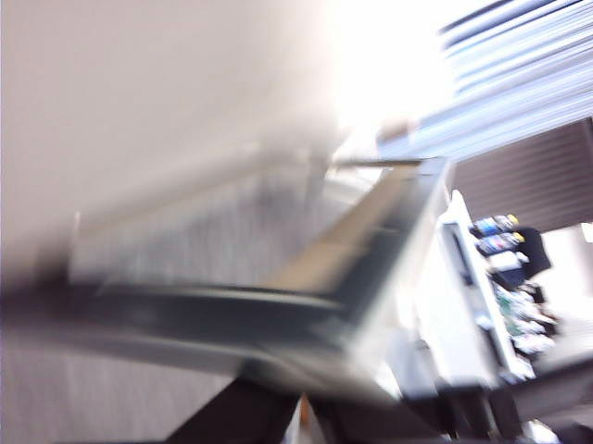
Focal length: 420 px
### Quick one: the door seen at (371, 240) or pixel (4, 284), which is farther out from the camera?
pixel (4, 284)

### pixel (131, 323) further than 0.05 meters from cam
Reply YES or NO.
YES

